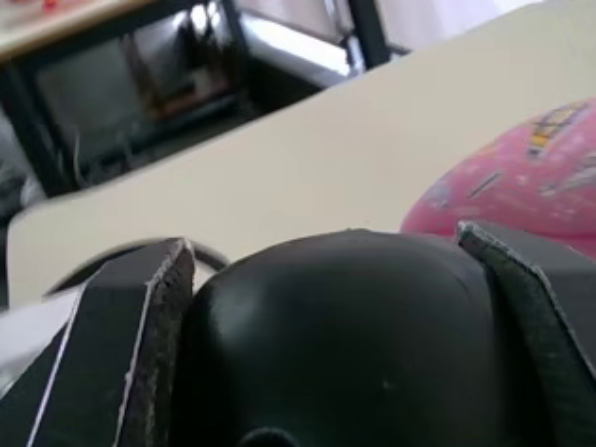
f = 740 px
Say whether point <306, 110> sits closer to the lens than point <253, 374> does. No.
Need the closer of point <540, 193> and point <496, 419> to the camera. Point <496, 419>.
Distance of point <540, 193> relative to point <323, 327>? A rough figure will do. 0.18 m.
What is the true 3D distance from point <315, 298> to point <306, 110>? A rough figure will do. 0.68 m.
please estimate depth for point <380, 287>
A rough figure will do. 0.08 m.
